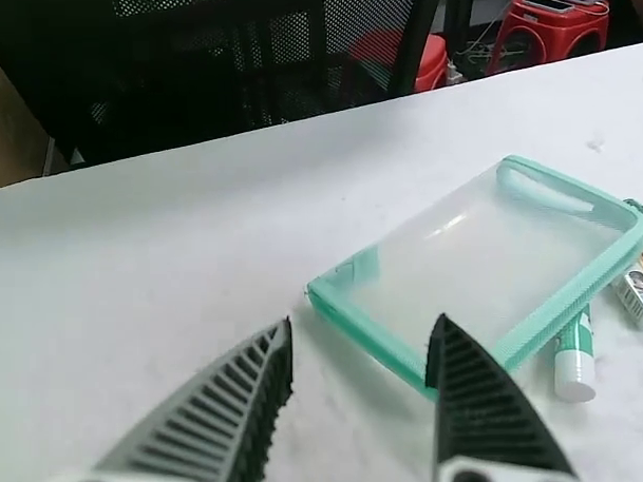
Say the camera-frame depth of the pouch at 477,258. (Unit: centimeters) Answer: ~35.0 centimetres.
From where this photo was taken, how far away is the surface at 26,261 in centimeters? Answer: ~38.2 centimetres.
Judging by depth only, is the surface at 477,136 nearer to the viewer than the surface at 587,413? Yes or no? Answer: No.
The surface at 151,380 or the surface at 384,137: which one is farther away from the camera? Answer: The surface at 384,137.
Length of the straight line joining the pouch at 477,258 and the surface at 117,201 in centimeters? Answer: ~31.2 centimetres.
